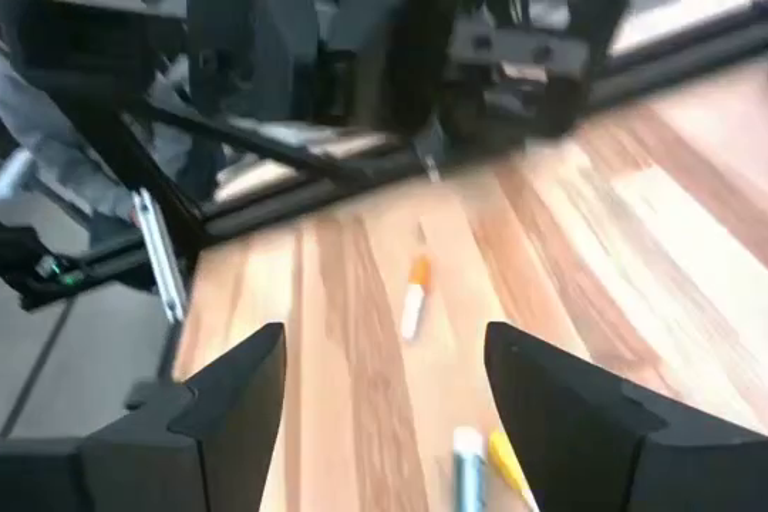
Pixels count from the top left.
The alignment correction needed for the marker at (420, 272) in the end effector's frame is 2.4 inches to the right and 4.1 inches down.
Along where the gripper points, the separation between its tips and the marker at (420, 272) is 11.6 inches.
